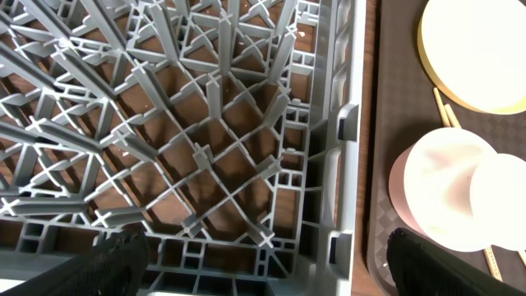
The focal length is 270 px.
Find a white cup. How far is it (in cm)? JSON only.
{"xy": [501, 201], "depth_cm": 21.0}
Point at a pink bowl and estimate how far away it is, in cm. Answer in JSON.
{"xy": [431, 189], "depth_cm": 23.8}
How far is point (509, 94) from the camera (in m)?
0.337
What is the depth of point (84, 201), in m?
0.238
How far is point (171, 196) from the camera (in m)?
0.259
